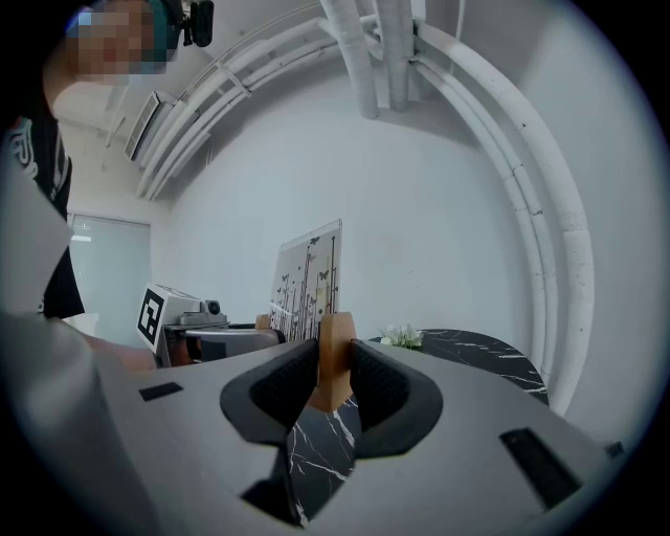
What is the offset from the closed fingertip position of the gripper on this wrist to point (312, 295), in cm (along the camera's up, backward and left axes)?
(2.8, -2.1, 1.1)

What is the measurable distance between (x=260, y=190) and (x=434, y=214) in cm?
111.6

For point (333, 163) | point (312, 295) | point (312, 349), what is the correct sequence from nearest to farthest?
point (312, 349) < point (312, 295) < point (333, 163)

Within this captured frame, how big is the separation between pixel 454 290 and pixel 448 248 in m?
0.206

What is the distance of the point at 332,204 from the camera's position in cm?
84.5

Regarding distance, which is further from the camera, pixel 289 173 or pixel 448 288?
pixel 289 173

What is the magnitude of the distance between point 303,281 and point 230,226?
4.151ft

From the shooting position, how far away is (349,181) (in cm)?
81.7

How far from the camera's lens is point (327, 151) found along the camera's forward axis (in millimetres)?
859

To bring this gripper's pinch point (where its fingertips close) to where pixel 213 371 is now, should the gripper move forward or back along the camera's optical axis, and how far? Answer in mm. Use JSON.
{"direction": "back", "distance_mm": 55}

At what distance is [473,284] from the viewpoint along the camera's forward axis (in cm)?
61.9

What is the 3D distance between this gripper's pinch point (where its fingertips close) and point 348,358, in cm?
2.6

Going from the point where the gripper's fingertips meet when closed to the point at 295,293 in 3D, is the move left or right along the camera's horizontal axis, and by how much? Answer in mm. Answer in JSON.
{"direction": "left", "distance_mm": 28}

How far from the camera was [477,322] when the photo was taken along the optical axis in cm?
60.3

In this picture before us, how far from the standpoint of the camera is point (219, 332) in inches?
4.32

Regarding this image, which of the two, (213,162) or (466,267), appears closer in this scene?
(466,267)

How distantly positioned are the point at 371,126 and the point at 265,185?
805 millimetres

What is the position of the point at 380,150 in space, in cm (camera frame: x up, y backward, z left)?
(65.9, -76.4, -26.1)

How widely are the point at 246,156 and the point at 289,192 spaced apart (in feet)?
2.165

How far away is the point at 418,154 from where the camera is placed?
2.300 feet

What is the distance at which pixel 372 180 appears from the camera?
78.1 centimetres

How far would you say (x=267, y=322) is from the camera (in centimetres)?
14.4

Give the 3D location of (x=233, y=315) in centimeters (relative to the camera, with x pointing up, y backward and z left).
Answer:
(-38.6, -106.4, 77.5)

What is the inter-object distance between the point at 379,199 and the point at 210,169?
1731mm

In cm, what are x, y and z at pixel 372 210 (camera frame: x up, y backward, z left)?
(28.4, -78.1, -19.4)

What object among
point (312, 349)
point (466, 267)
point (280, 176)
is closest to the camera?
point (312, 349)
